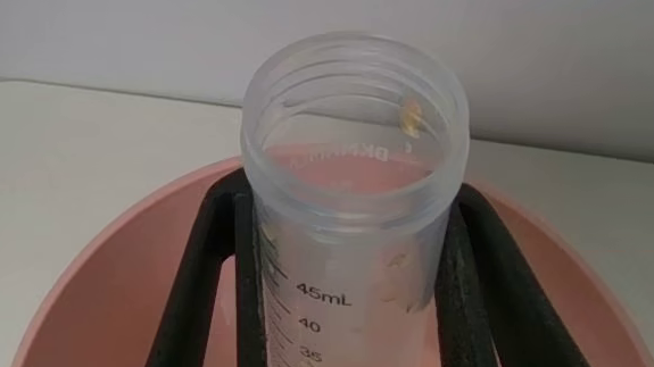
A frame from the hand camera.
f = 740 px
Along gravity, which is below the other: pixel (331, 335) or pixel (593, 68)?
pixel (593, 68)
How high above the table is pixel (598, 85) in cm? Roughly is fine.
3cm
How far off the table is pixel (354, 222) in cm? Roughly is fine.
14cm
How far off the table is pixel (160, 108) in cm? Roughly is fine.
0cm
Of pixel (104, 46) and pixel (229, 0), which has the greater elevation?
pixel (229, 0)
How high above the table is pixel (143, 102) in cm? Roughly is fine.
0cm
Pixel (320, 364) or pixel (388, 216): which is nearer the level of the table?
pixel (320, 364)
